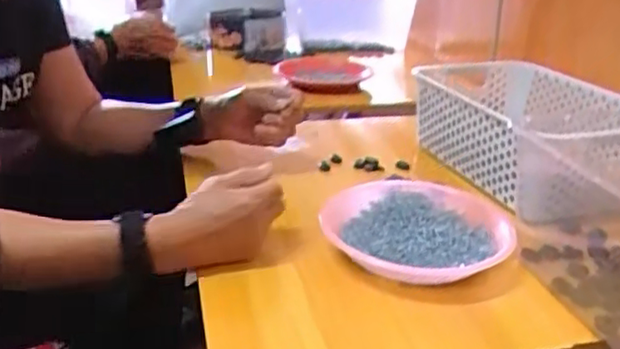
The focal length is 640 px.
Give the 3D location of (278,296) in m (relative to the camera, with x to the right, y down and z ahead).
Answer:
(-0.030, 0.113, 0.595)

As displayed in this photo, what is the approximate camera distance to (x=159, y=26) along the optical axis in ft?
4.040

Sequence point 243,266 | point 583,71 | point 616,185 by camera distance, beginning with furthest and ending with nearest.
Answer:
point 583,71, point 616,185, point 243,266

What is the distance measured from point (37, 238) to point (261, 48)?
1048 millimetres

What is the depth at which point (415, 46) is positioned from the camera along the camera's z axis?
148.9 centimetres

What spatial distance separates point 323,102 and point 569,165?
558 mm

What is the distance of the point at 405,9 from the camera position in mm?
1650

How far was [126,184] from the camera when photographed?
1039mm

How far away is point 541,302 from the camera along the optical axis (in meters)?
0.604

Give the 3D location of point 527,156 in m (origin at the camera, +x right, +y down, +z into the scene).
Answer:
(0.241, -0.020, 0.710)

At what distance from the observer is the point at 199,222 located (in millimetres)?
611

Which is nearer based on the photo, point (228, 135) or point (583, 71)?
point (228, 135)

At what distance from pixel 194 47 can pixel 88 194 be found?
0.577 m

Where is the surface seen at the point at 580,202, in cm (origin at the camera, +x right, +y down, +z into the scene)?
(30.1, 3.1, 71.1)

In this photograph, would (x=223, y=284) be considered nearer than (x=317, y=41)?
Yes

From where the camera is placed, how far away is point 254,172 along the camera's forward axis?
642mm

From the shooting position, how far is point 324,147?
100.2 centimetres

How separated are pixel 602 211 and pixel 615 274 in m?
0.114

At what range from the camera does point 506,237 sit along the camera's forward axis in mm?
624

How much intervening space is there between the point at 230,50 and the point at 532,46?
705 millimetres

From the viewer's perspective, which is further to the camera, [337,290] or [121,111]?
[121,111]

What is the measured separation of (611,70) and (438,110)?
45.3 cm

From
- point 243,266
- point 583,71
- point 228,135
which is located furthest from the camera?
point 583,71
